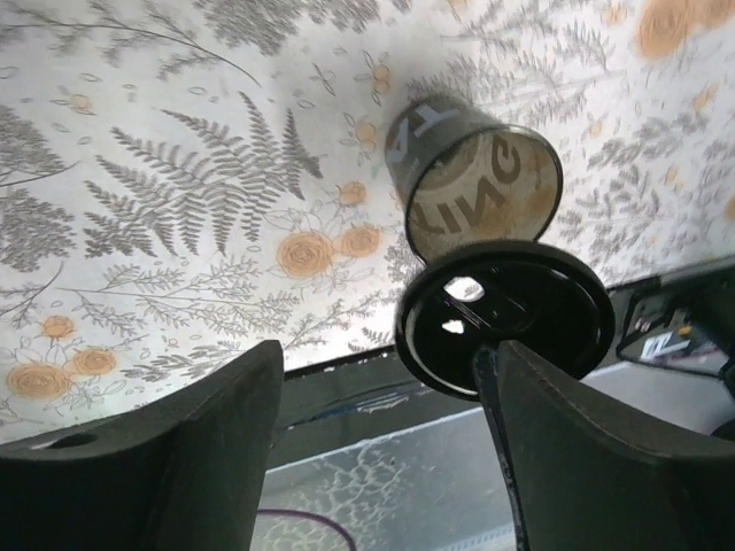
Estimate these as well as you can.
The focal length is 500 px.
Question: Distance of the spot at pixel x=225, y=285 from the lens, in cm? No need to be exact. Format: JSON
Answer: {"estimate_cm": 36}

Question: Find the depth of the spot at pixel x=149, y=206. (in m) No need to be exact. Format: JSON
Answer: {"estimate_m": 0.31}

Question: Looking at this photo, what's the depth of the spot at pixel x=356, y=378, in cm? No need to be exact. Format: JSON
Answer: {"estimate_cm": 45}

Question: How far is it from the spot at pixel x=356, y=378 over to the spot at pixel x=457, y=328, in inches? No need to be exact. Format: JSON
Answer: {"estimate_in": 10}

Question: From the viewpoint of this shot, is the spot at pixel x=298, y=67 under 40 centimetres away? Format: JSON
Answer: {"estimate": true}

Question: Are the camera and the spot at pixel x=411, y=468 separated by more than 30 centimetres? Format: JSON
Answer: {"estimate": true}

